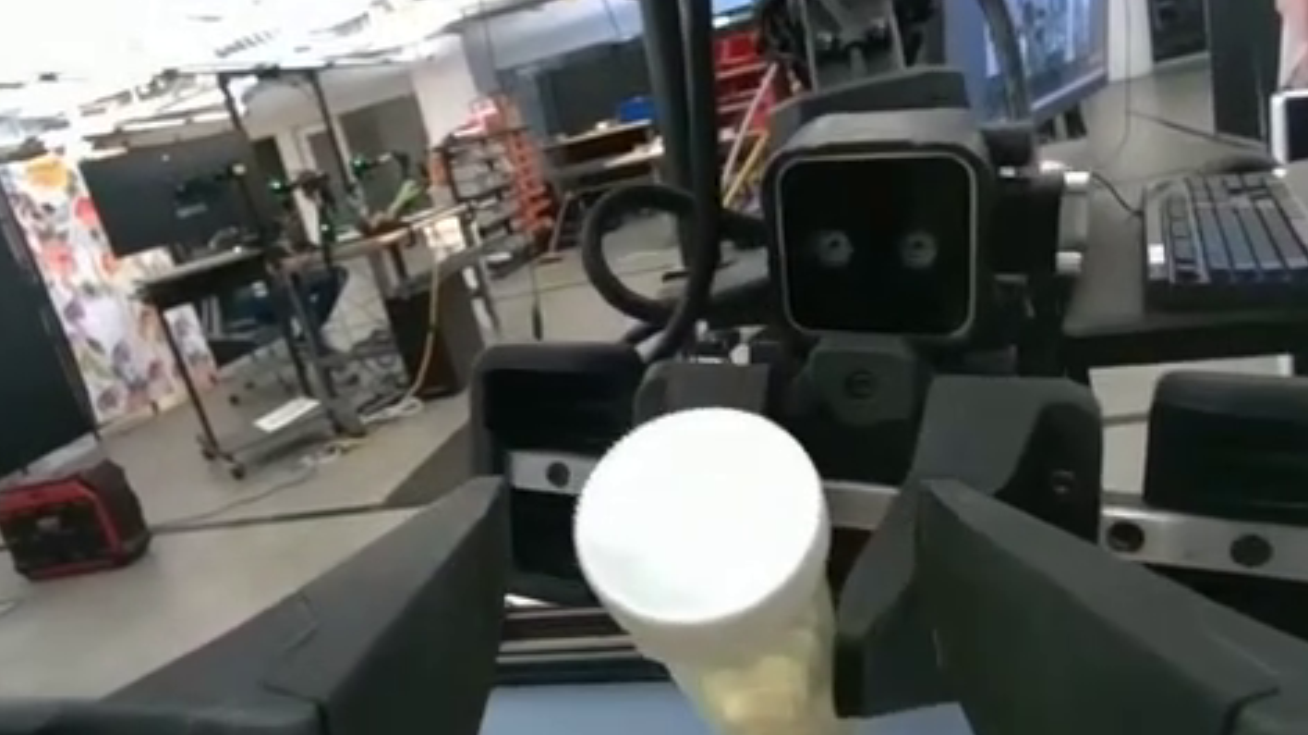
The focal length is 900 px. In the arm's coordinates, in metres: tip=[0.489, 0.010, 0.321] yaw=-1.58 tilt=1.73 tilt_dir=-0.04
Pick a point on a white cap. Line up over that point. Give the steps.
White cap: at (702, 520)
Spot straight below the gripper: (717, 516)
Gap right in the image ≈ -0.002 m
Gap up in the image ≈ -0.005 m
Image right, in the arm's axes = (cos(yaw), sin(yaw)) = (cos(-1.58), sin(-1.58)) = (-0.009, -1.000)
Image up, in the arm's axes = (-sin(yaw), cos(yaw)) = (1.000, -0.009)
Move = gap right * image right + gap up * image up = -0.002 * (-0.009, -1.000) + (-0.005) * (1.000, -0.009) = (-0.005, 0.002) m
New position = tip + move = (0.489, 0.010) + (-0.005, 0.002) = (0.484, 0.012) m
Length of the move = sqrt((-0.005)^2 + 0.002^2) = 0.005 m
Already lined up (within 0.02 m)? 0.005 < 0.02, so yes
